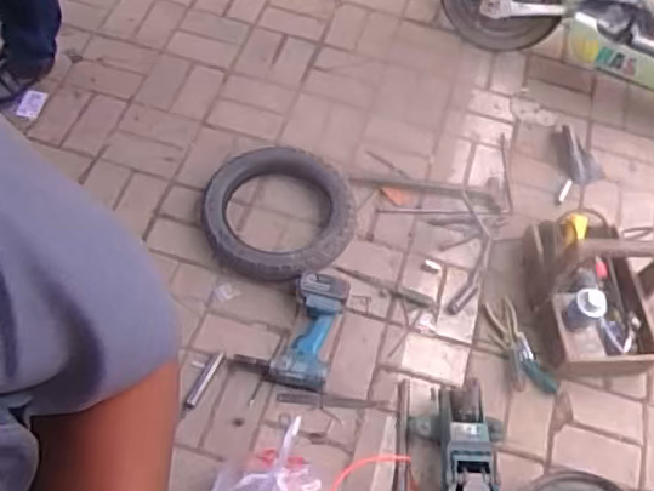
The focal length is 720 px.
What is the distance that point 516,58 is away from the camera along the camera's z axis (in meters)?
2.027

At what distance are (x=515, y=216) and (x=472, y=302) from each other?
266 mm

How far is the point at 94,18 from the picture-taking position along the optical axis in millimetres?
1930

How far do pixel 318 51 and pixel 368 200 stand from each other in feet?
1.660

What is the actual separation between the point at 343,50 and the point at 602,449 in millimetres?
1203

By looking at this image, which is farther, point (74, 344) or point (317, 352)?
point (317, 352)

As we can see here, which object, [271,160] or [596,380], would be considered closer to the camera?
[596,380]

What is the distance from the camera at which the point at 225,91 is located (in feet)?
6.006

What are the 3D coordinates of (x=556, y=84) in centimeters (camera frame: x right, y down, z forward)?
(63.6, -44.8, 197.1)

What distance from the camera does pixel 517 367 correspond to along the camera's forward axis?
1.524 m

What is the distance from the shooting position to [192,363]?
147.2 centimetres

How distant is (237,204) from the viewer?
5.487ft

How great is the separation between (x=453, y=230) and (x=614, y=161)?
0.540m

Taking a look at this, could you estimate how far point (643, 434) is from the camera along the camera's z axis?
1.491m

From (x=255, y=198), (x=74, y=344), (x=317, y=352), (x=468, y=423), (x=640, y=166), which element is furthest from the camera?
(x=640, y=166)

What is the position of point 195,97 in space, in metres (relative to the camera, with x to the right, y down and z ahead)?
(-0.333, -0.376, 1.818)

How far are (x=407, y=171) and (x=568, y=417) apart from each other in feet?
2.230

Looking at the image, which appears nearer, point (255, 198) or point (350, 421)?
point (350, 421)

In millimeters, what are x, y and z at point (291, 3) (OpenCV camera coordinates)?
(-102, -703, 2061)

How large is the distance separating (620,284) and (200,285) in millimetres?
927

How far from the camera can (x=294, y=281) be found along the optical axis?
1.560 meters

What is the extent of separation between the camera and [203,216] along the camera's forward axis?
1612 millimetres

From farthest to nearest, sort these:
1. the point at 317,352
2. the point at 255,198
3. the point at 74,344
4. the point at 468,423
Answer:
the point at 255,198 > the point at 317,352 > the point at 468,423 > the point at 74,344
